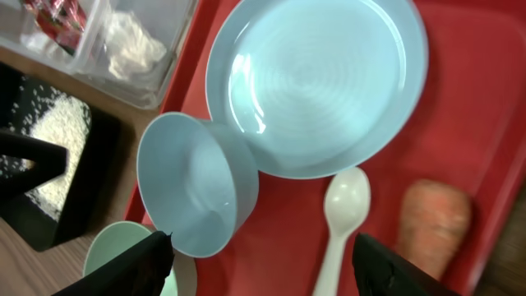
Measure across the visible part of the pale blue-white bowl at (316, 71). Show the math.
Real size ~ 18.2 cm
Edges: (206, 89), (422, 89)
Size in pixels = 422 - 206 = 216 px
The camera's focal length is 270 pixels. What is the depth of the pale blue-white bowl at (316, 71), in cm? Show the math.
Depth = focal length * real size / size in pixels = 270 * 18.2 / 216 = 22.8 cm
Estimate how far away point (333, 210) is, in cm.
21.2
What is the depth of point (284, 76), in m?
0.249
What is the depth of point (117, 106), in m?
0.340
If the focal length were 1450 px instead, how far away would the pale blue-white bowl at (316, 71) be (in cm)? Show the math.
Depth = focal length * real size / size in pixels = 1450 * 18.2 / 216 = 122.2 cm
